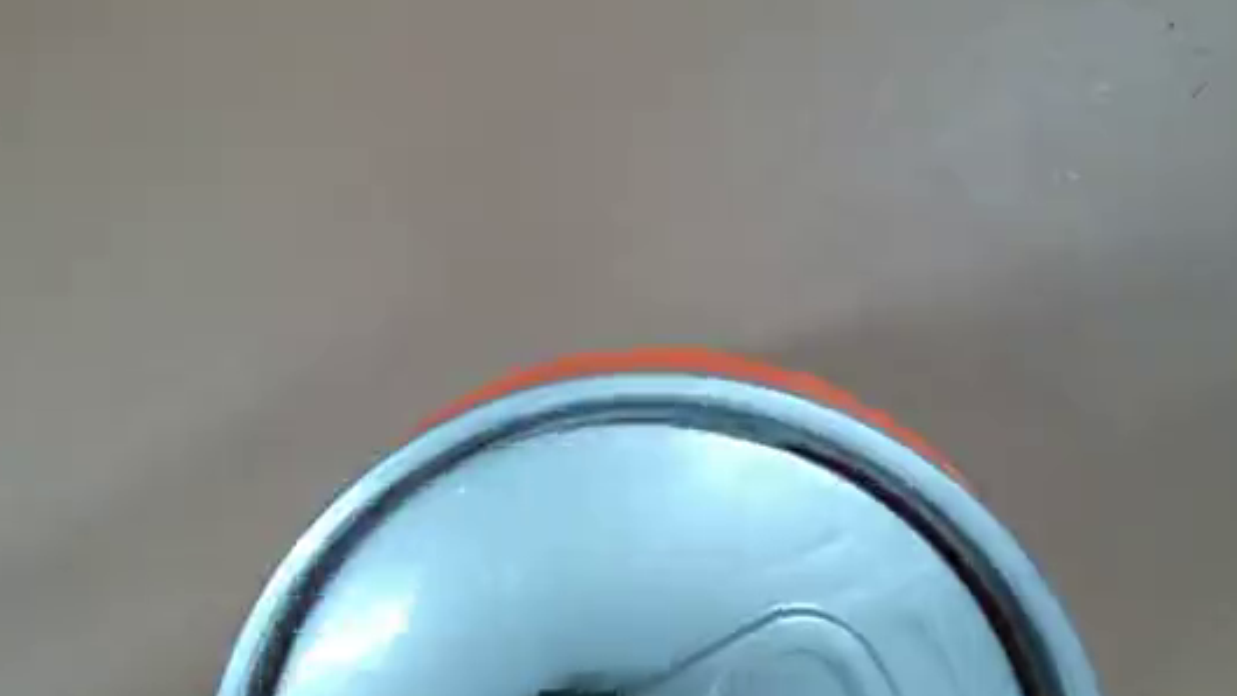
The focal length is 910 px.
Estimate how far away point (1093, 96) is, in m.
0.36
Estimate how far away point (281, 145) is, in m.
0.37
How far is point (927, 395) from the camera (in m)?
0.36
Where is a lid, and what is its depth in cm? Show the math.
Position in the image: (703, 566)
Endpoints: (257, 608), (1018, 671)
Size in the image = √((1018 - 257)² + (671 - 608)²) = 764 px
Physical size ≈ 13.7 cm
Distance from the camera = focal length · physical size / size in the image = 910 · 13.7 / 764 = 16.3 cm
